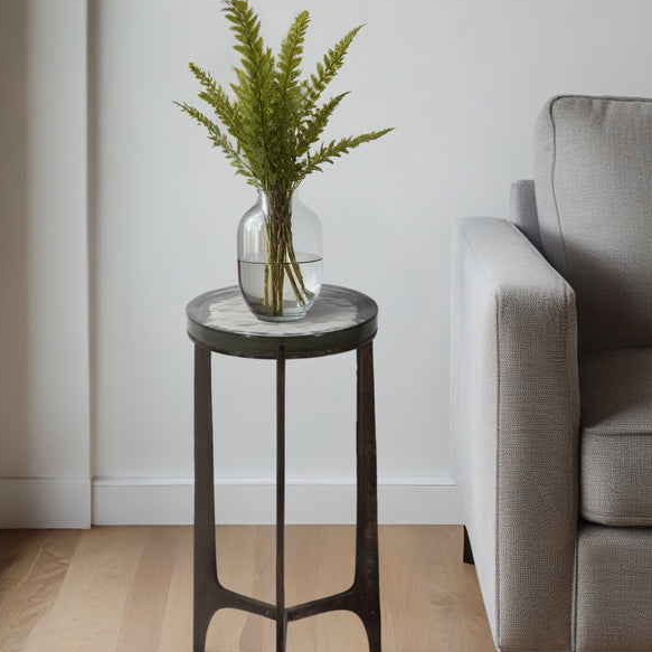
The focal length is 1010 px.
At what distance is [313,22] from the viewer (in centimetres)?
216

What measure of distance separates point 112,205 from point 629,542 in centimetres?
132

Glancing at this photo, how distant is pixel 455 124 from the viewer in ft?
7.32

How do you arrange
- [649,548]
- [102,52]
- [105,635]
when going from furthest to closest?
[102,52], [105,635], [649,548]

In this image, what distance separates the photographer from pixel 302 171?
59.8 inches

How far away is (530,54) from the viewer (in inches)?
87.0

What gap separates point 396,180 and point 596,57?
1.67 feet

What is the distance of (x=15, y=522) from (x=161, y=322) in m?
0.56

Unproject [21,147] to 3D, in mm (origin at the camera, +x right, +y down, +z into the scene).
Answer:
(-651, -383, 2141)

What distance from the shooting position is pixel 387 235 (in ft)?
7.42

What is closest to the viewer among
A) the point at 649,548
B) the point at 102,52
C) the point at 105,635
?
the point at 649,548

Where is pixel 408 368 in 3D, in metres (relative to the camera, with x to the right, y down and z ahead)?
(0.19, 0.10, 2.32)

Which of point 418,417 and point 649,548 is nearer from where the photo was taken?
point 649,548

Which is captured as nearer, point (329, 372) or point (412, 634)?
point (412, 634)

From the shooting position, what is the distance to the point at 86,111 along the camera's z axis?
84.8 inches

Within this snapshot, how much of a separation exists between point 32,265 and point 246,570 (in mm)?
806

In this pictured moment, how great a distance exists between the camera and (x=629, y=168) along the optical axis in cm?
189

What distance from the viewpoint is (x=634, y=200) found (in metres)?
1.88

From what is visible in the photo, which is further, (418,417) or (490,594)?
(418,417)

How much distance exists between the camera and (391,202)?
2.25 metres

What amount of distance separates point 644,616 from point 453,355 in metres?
0.71

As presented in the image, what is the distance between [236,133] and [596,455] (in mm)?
700

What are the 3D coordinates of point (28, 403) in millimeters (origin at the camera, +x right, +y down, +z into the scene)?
(-665, 173, 2238)
